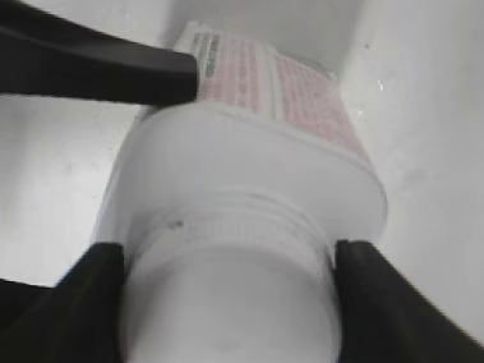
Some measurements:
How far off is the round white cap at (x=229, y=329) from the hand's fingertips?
16 millimeters
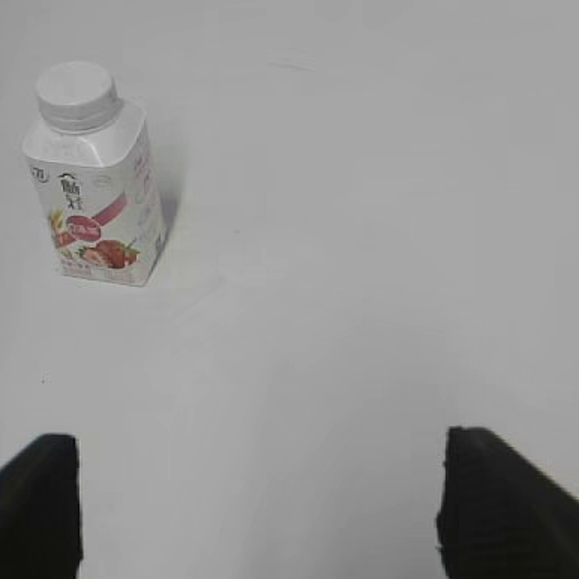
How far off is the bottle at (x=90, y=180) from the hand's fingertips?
290 millimeters
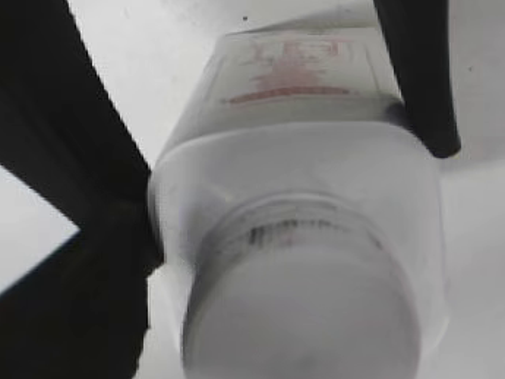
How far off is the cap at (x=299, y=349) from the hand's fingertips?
16 millimeters
